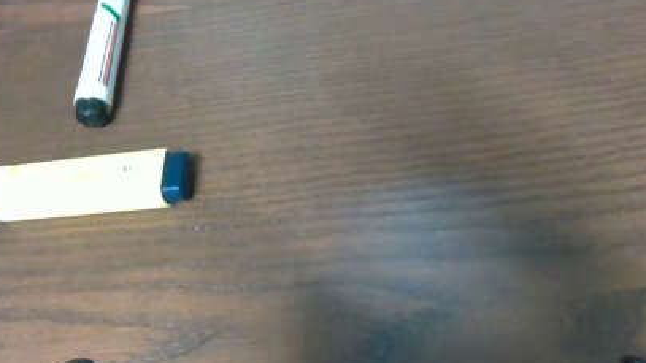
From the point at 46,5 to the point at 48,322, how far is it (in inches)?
7.64

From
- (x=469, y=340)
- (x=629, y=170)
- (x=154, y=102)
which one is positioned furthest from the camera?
(x=154, y=102)

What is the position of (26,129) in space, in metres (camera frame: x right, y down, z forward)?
(-0.142, -0.025, 0.257)

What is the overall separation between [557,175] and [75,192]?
197 mm

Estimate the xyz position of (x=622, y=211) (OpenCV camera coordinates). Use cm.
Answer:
(11.5, 1.2, 19.0)

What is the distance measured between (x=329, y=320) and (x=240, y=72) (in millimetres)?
134

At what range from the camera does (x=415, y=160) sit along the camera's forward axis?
8.49 inches

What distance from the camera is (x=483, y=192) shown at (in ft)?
0.666

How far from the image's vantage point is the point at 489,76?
23.4 centimetres

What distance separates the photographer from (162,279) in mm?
203

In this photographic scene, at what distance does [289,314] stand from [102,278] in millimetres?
78

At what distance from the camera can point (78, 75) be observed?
272 mm

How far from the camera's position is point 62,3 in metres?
0.305

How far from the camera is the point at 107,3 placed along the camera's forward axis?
10.94 inches

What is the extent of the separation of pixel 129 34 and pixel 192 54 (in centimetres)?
4.3

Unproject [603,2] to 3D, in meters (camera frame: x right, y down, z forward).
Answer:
(0.138, -0.088, 0.248)

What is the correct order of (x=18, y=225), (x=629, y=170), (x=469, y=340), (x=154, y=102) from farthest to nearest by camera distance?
(x=154, y=102)
(x=18, y=225)
(x=629, y=170)
(x=469, y=340)

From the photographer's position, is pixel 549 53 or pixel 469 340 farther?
pixel 549 53

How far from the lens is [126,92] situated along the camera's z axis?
26.1 centimetres

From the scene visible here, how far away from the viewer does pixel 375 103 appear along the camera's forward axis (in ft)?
0.770

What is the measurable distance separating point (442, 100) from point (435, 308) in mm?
96

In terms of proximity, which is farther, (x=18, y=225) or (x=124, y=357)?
(x=18, y=225)

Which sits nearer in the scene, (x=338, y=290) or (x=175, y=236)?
(x=338, y=290)
